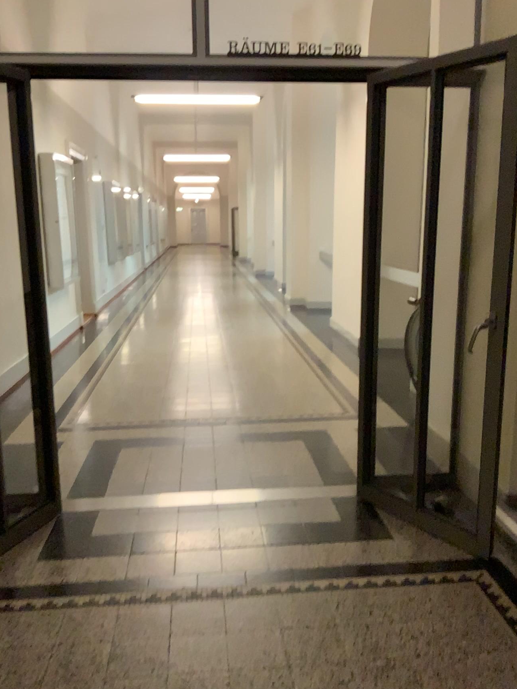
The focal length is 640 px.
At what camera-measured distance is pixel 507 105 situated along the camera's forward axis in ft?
8.00

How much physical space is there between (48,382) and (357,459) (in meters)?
1.61

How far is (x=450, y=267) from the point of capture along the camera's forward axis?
353 centimetres

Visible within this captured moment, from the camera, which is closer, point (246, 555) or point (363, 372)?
point (246, 555)

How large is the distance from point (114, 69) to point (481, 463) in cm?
243

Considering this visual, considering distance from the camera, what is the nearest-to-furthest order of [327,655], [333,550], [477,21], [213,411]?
[327,655] → [333,550] → [477,21] → [213,411]

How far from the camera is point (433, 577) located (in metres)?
2.64

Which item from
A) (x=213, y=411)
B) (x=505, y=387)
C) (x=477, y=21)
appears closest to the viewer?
(x=505, y=387)

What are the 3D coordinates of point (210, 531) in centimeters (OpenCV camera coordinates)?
(-23, 89, 304)

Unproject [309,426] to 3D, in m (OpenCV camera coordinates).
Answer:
(0.37, 0.59, 4.60)

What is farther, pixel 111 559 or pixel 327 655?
pixel 111 559

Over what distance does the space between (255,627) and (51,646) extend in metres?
0.72

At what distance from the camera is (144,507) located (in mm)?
3310

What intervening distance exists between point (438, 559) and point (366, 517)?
0.46m

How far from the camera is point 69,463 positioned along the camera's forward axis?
3.90 meters

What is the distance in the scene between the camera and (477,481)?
9.43ft

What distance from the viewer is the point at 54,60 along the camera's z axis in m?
2.96

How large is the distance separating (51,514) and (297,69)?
2470 mm

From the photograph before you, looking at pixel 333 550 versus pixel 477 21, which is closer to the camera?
pixel 333 550

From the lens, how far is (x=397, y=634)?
2.28 metres

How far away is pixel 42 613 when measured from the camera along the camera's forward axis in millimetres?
2429

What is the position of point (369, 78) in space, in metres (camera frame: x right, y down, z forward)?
(0.52, -1.23, 3.00)

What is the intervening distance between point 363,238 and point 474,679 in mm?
1951
